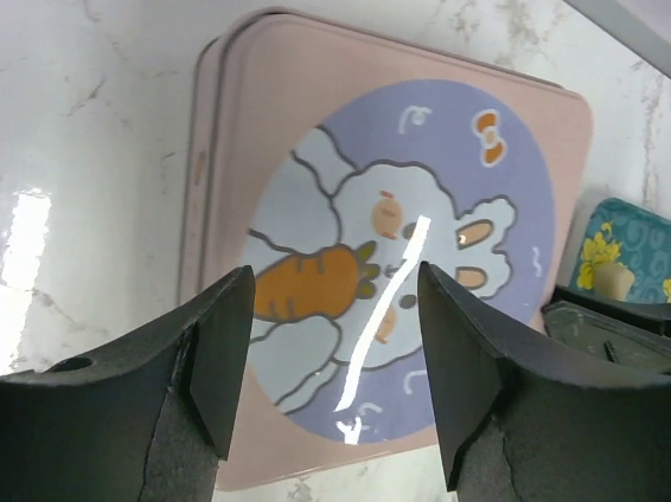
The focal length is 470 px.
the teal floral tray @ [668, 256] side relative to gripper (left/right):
right
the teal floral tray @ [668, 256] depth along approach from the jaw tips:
5.9 inches
